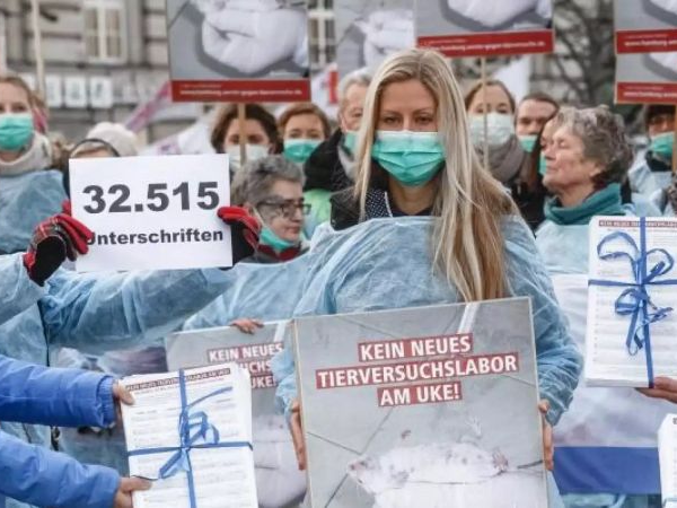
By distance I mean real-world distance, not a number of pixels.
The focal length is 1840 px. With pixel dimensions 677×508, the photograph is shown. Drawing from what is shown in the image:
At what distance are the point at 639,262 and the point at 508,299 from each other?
0.59 meters

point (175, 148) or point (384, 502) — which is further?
point (175, 148)

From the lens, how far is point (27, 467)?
14.0ft

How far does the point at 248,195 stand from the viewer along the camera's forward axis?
7.55m

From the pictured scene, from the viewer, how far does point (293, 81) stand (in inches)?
359

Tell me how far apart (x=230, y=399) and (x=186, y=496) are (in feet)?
0.82

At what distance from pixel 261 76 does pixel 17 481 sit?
16.4ft

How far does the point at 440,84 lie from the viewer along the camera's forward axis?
15.3 ft

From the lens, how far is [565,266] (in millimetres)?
7223

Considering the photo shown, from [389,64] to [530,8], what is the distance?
456 centimetres

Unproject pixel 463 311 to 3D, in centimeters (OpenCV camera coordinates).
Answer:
(29, 13, 422)

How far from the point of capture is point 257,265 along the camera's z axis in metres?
7.35

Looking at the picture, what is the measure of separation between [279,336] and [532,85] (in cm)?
2959

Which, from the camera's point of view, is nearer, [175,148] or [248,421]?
[248,421]

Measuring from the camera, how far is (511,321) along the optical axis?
4.22 meters

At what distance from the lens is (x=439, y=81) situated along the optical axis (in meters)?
4.66

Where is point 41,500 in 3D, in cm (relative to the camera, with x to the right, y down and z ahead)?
(-69, 57, 430)

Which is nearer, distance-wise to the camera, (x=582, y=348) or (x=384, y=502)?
(x=384, y=502)

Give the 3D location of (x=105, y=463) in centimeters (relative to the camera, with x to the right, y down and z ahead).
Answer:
(-91, 82, 725)

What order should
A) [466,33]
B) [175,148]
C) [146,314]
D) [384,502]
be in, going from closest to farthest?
[384,502], [146,314], [466,33], [175,148]

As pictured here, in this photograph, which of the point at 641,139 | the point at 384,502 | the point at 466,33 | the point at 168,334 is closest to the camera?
the point at 384,502

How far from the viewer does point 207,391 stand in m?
4.35

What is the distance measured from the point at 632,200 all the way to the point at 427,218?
128 inches
